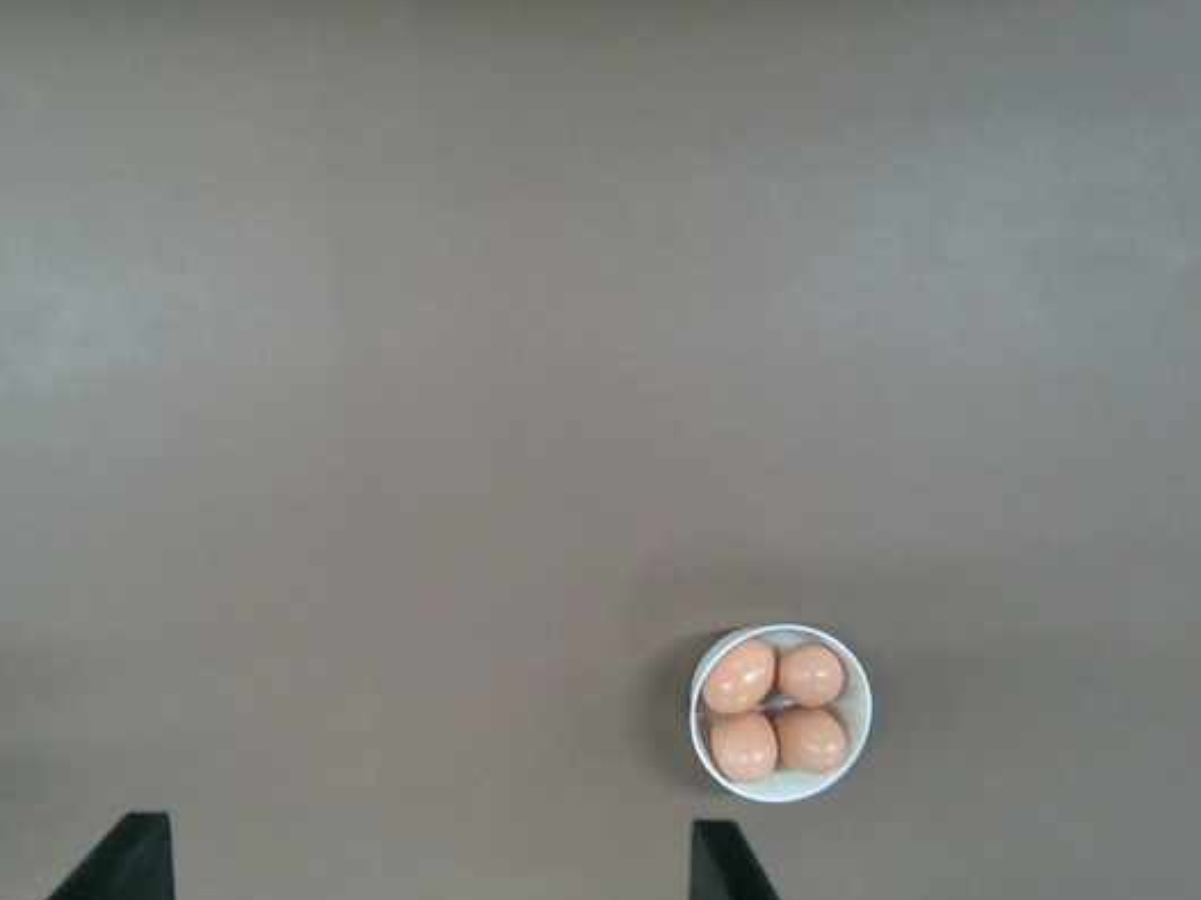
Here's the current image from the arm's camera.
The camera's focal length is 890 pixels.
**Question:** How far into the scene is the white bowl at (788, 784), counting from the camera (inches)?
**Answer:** 22.8 in.

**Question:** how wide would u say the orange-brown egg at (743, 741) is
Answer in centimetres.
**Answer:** 4.0 cm.

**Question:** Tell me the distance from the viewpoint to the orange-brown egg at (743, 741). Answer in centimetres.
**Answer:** 56.5 cm.

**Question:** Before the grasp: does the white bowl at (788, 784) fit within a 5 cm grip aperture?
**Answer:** No.

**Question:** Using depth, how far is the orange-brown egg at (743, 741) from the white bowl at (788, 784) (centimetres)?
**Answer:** 5.0 cm.

